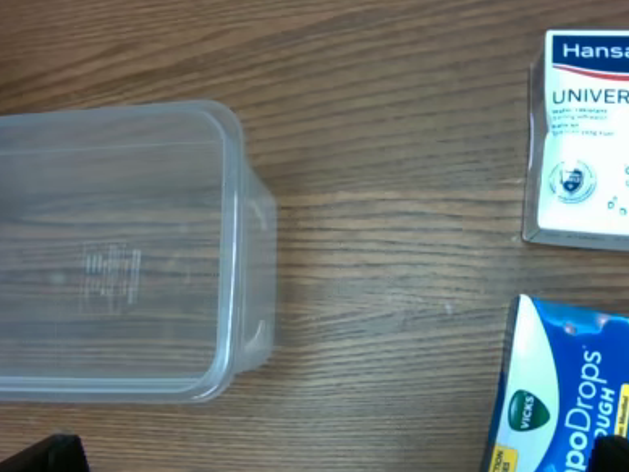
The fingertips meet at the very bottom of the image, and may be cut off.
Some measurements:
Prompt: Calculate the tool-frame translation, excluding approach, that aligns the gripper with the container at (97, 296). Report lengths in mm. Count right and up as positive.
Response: [-151, -84]

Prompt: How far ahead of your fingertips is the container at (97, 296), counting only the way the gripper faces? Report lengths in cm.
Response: 22.9

